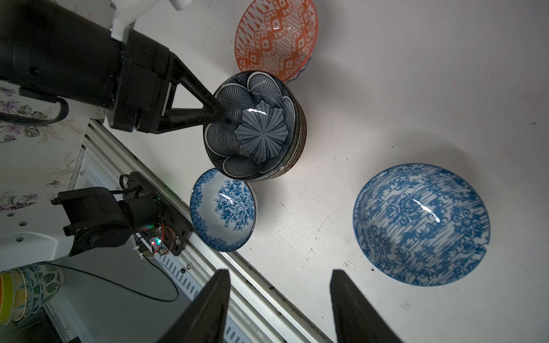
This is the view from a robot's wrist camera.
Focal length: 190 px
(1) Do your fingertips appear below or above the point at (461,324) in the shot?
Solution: above
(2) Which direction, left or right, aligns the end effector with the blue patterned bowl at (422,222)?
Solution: right
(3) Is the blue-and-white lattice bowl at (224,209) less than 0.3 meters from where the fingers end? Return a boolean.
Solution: true
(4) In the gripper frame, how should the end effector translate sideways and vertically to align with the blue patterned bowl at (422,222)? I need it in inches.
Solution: right by 6.9 inches, down by 2.6 inches
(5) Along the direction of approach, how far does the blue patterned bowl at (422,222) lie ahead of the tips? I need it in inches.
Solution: roughly 4.7 inches
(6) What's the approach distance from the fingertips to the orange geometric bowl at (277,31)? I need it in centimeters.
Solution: roughly 28.4 centimeters
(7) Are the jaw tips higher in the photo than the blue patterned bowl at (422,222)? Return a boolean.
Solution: false
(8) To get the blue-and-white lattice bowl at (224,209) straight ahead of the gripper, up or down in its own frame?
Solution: down
